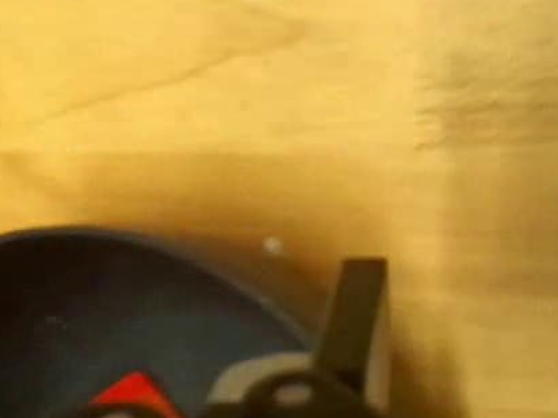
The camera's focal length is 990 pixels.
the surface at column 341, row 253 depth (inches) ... 12
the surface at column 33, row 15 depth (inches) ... 13
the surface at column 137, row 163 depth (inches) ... 13
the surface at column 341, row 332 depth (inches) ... 5
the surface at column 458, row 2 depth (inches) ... 11
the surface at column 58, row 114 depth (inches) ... 13
